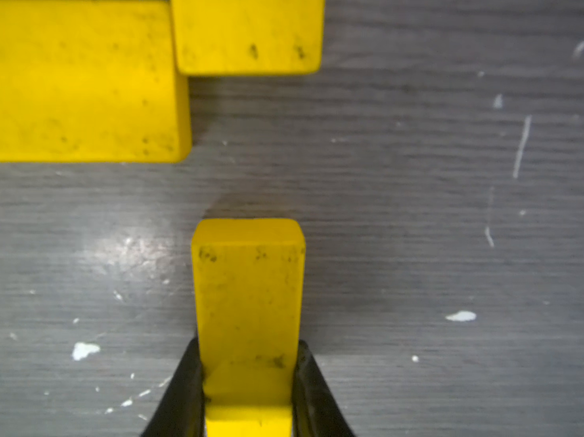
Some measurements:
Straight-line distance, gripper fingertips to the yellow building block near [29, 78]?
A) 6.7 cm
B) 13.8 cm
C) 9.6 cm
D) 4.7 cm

C

